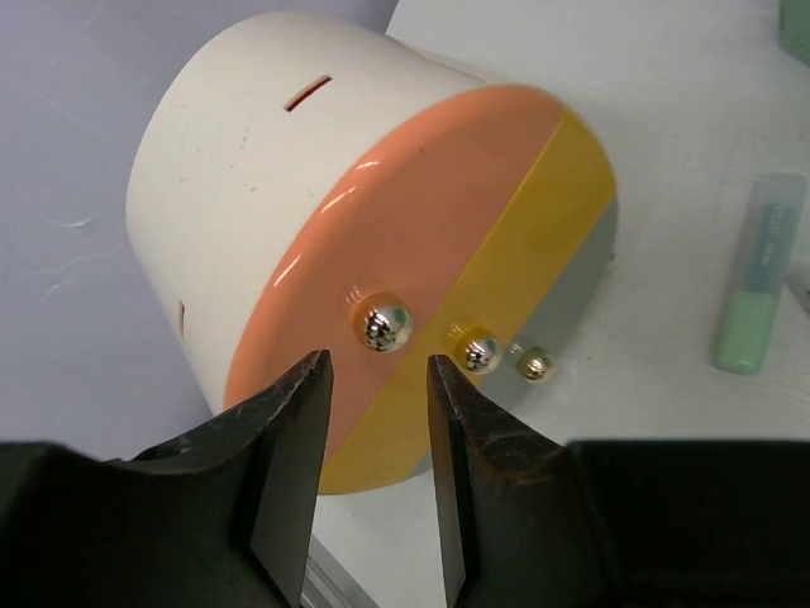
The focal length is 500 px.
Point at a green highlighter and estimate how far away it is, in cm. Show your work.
Position in the image: (777, 199)
Edges: (737, 373), (783, 174)
Span in the image = sqrt((783 - 737)^2 + (373 - 174)^2) = 204 px
Physical span: about 12.1 cm
Distance from the camera = focal length * physical span / span in the image = 500 * 12.1 / 204 = 29.7 cm
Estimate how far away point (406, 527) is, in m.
0.415
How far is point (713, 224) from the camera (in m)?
0.314
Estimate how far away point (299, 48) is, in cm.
22.4
